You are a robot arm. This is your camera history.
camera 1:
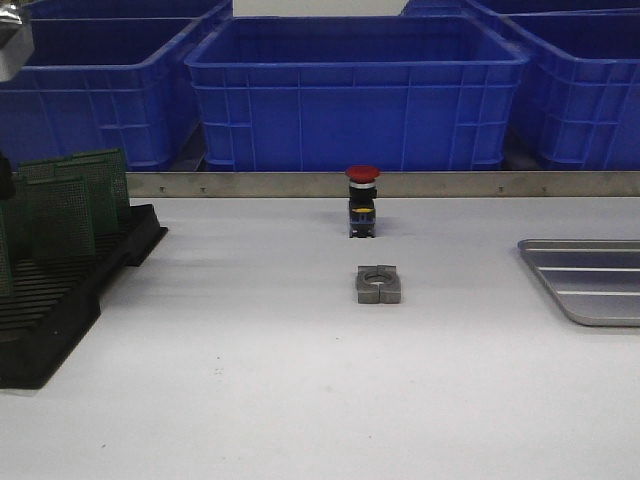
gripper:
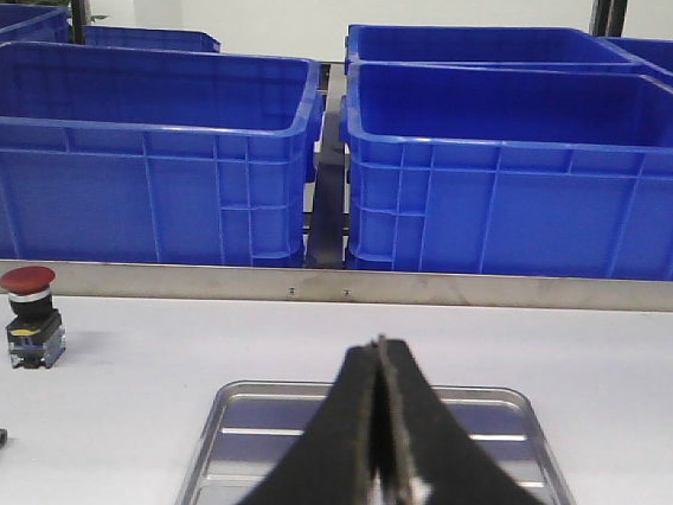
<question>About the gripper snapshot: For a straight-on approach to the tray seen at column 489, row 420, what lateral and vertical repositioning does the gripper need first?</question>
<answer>3.4 in right, 8.6 in down</answer>
